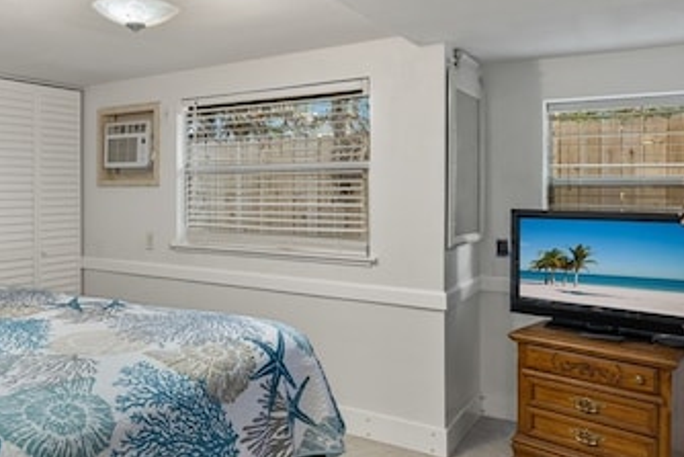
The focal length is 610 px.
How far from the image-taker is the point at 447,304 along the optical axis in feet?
11.4

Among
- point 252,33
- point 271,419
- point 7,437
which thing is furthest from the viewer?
point 252,33

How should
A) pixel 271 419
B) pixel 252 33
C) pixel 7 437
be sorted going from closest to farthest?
pixel 7 437 → pixel 271 419 → pixel 252 33

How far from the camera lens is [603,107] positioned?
150 inches

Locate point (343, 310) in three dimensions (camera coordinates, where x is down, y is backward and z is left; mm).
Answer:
(494, -3767, 17)

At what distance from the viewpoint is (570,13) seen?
2874 millimetres

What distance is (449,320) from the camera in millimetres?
3569

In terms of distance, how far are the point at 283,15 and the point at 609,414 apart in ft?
8.10

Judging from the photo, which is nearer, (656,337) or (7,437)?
(7,437)

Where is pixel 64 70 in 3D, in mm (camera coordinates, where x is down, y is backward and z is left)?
(-1106, -3992, 1939)

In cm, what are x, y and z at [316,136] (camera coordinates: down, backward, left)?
(-58, -389, 18)

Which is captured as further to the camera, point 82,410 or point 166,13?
point 166,13

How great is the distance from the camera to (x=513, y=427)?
3959mm

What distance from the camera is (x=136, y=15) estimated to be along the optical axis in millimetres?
2233

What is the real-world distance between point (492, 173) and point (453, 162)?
23.2 inches

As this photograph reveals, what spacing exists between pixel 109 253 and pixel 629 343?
347 cm

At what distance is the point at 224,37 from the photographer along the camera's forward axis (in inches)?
131

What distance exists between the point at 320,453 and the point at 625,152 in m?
2.53

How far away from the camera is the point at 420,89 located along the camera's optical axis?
11.4 feet

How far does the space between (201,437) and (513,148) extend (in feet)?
9.33

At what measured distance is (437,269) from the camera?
347 cm

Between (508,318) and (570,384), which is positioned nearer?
(570,384)

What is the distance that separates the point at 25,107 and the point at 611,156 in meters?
3.85
